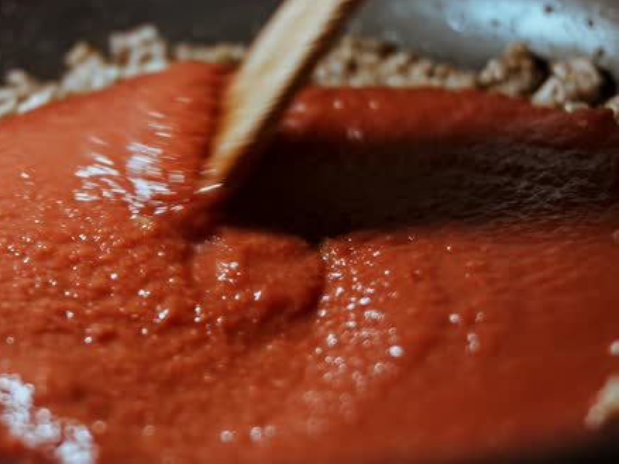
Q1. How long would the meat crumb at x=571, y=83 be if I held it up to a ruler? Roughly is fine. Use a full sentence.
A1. The span of the meat crumb at x=571, y=83 along its longest direction is 21 mm.

